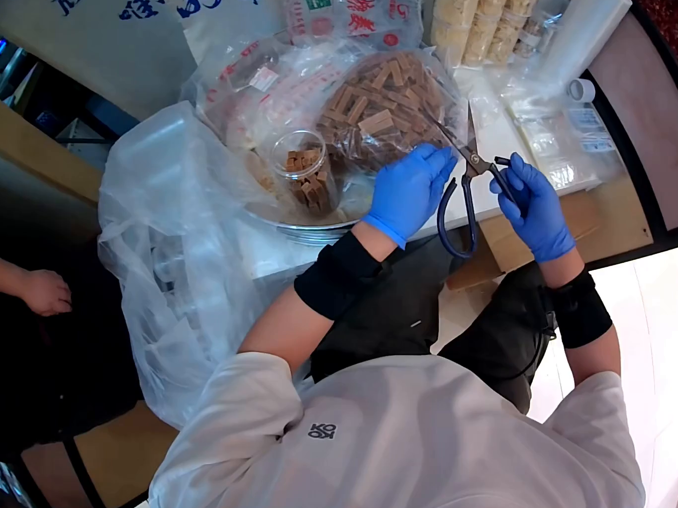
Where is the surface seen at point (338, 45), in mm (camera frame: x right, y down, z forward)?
(-16, -431, 529)

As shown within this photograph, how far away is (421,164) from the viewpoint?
12.40 inches

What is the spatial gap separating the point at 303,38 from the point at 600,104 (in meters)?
0.67

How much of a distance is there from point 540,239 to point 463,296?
700mm

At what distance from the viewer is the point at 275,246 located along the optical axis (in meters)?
0.49

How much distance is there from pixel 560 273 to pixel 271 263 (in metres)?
0.43

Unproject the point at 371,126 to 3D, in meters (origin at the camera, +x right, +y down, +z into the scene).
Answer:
(0.042, -0.174, 0.390)

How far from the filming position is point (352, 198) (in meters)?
0.51

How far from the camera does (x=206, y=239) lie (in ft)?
1.40

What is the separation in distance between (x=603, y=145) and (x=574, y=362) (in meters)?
0.48

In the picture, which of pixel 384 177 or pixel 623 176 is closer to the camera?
pixel 384 177

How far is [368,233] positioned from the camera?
0.35 m

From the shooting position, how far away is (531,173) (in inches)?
11.79

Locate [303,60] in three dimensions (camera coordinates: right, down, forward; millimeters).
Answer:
(-86, -396, 537)

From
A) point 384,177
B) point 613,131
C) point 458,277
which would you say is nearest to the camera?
point 384,177

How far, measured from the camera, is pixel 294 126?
509 millimetres

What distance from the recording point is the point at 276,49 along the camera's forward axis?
53.1cm

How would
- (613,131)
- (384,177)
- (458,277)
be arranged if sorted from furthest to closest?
(458,277)
(613,131)
(384,177)

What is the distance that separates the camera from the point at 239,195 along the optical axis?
41.9 cm

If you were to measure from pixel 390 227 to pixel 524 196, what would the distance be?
0.18 m

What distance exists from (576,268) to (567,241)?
0.04 meters
